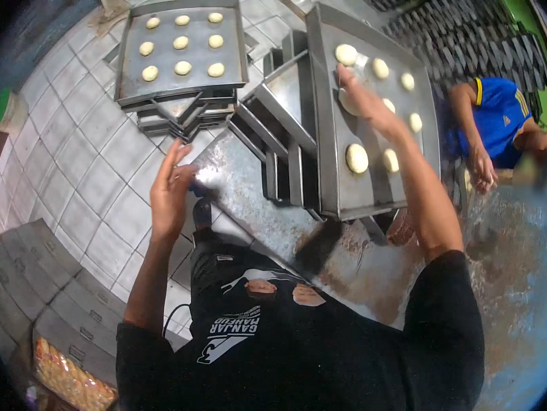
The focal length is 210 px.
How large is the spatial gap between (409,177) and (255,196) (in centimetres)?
44.9

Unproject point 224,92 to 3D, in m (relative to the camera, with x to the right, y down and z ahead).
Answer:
(-0.218, -0.488, 0.806)

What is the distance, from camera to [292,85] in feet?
1.292

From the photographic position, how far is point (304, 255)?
0.750 m

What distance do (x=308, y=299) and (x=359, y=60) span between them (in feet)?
1.743

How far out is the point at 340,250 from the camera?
0.814 meters

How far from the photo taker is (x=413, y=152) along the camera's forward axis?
29.2 centimetres

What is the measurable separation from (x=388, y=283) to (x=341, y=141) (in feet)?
3.168

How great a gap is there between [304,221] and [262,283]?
39.5 centimetres

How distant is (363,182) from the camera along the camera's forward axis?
1.358 feet

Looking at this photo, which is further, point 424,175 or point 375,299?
point 375,299

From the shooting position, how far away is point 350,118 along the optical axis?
39.9cm

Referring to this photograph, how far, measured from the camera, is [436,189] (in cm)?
27.1

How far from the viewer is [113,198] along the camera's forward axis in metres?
1.060

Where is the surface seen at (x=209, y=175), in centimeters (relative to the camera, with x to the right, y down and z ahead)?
(-18.5, -8.6, 58.2)

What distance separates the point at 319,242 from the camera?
2.500ft

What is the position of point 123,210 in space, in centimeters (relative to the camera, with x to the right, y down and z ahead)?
(-94.4, 3.4, 106.8)

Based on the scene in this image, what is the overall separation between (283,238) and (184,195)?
0.445 meters

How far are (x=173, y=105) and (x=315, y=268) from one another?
2.637 feet
